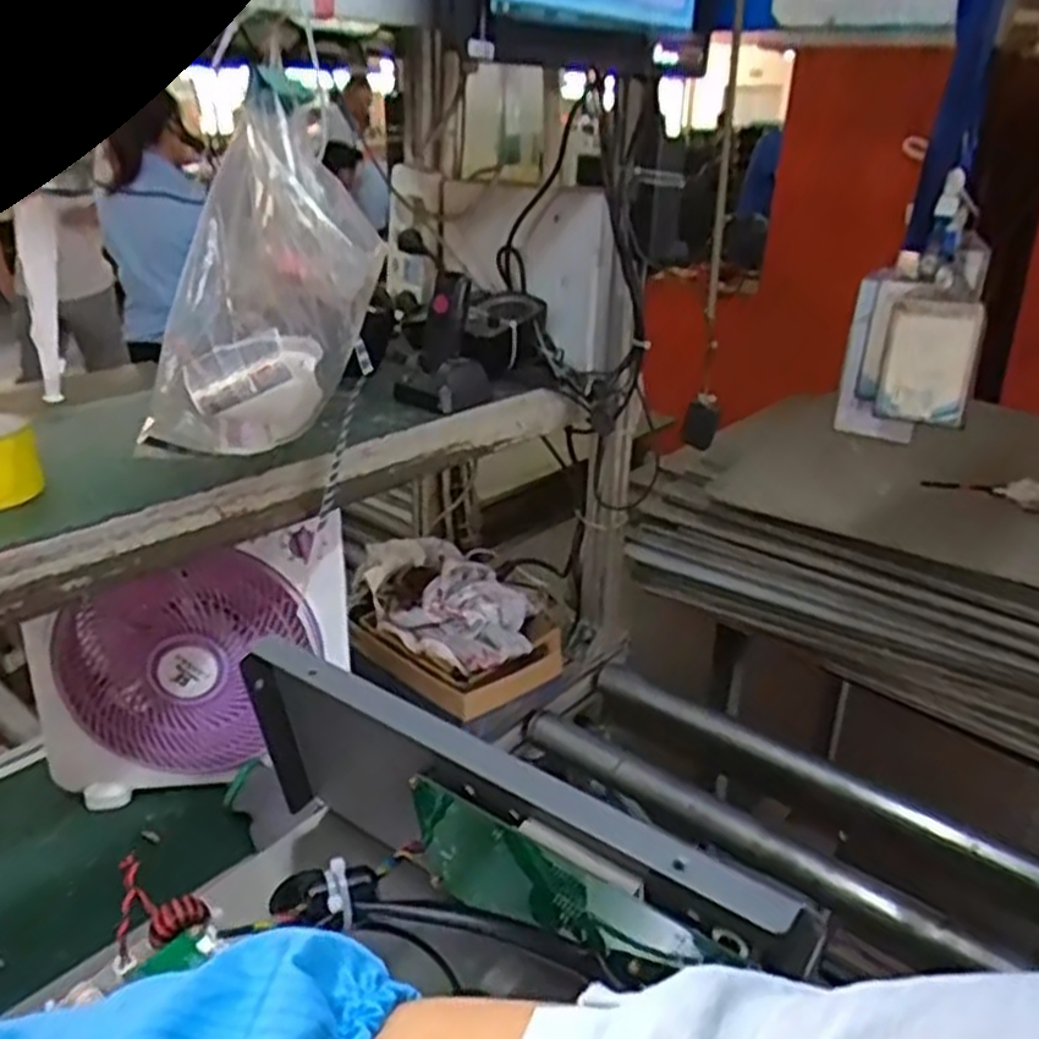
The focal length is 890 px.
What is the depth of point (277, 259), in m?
0.63
